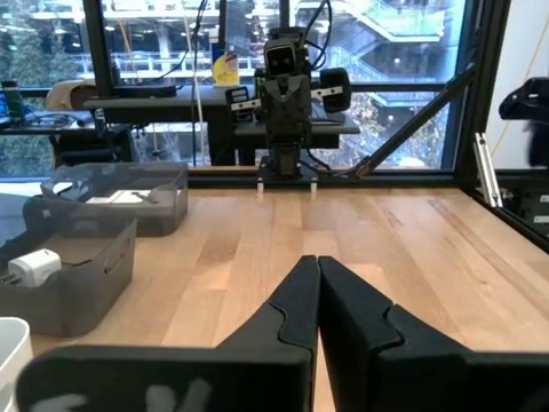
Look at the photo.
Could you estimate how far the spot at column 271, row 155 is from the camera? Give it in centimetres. Looks like 75.7 centimetres.
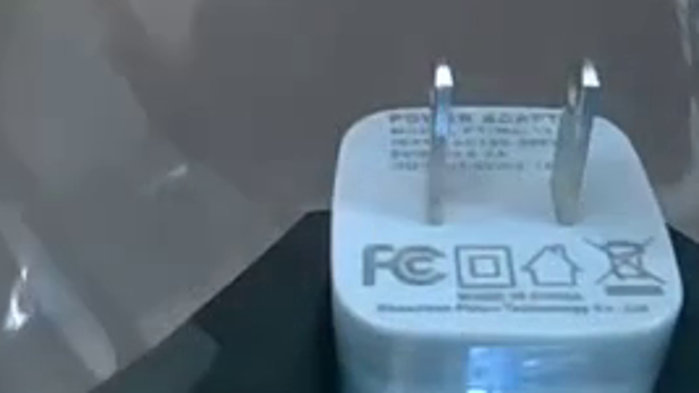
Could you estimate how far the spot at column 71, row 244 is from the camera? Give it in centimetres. Looks like 16.3 centimetres.
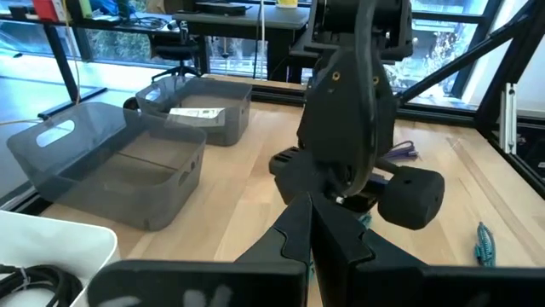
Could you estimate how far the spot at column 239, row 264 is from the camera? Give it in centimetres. Looks like 3.5 centimetres.
